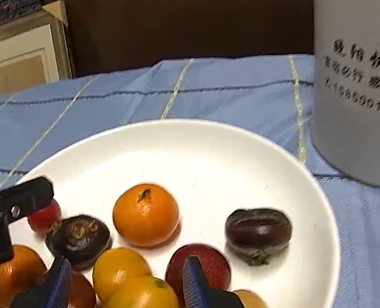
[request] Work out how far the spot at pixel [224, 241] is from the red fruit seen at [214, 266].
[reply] 5.6 centimetres.
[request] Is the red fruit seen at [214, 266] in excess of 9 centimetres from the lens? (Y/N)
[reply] Y.
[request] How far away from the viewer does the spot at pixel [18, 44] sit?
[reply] 103.5 centimetres.
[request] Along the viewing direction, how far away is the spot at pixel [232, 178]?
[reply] 26.0 centimetres.
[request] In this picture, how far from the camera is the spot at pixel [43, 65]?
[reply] 105.3 centimetres.
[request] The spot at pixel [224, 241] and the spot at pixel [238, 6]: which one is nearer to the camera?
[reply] The spot at pixel [224, 241].
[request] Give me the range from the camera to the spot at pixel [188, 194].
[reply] 25.9 centimetres.
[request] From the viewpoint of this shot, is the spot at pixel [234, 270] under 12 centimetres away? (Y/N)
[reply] N.
